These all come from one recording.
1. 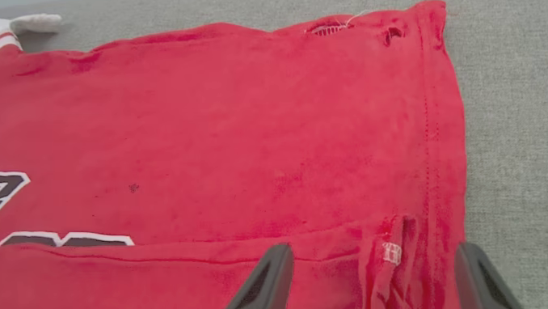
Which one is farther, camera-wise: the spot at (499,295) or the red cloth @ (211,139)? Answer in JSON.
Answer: {"estimate": "red cloth @ (211,139)"}
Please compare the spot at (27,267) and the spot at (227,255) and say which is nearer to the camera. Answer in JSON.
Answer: {"estimate": "spot at (227,255)"}
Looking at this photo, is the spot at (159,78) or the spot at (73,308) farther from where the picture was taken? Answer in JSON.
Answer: {"estimate": "spot at (159,78)"}
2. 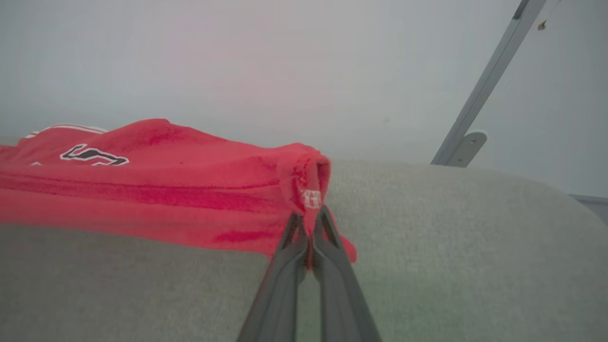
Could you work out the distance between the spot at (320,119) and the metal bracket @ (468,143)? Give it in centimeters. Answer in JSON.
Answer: {"estimate_cm": 26.7}
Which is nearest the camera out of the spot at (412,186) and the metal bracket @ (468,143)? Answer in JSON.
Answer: {"estimate": "spot at (412,186)"}
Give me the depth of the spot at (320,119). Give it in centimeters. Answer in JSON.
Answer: {"estimate_cm": 39.4}
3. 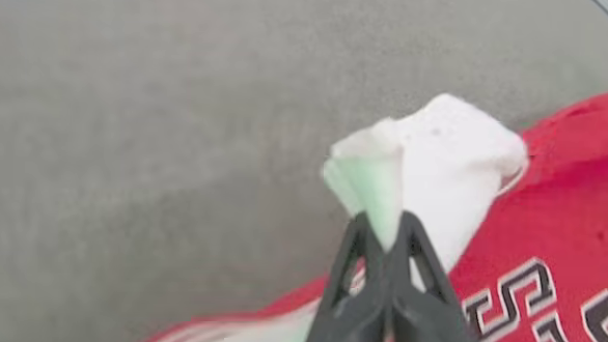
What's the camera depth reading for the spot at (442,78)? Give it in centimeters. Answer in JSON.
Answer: {"estimate_cm": 35.4}
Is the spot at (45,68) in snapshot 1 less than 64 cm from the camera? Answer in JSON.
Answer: {"estimate": true}
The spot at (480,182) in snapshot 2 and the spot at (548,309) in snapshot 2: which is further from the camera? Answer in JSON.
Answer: {"estimate": "spot at (480,182) in snapshot 2"}
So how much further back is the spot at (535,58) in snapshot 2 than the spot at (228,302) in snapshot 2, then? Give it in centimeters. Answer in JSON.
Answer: {"estimate_cm": 12.9}
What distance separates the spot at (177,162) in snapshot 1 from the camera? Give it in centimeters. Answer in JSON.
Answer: {"estimate_cm": 22.3}
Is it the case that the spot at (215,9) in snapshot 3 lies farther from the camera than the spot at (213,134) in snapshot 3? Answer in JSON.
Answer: {"estimate": true}
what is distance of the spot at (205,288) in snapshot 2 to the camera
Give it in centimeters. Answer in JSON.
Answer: {"estimate_cm": 17.3}
